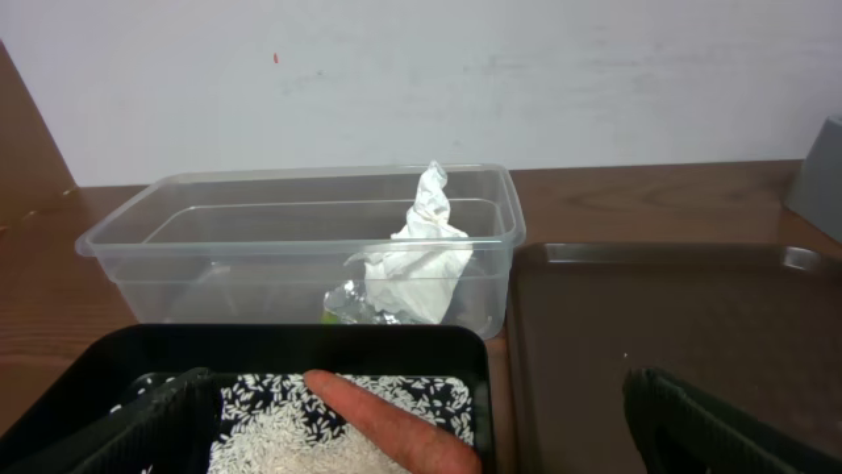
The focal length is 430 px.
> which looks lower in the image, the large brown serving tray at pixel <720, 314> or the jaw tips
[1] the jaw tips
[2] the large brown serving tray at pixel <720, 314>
1
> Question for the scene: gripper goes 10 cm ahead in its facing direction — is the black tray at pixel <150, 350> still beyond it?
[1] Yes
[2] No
1
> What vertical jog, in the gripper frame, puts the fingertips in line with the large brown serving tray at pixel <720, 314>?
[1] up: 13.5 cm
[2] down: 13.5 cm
2
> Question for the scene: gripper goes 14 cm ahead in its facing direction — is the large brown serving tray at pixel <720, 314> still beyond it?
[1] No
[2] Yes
2
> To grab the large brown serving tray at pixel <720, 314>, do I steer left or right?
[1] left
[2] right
2
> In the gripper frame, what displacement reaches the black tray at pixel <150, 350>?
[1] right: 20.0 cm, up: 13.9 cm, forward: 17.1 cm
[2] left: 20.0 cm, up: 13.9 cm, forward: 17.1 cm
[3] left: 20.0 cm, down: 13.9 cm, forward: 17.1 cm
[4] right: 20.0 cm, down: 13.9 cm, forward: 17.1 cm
3
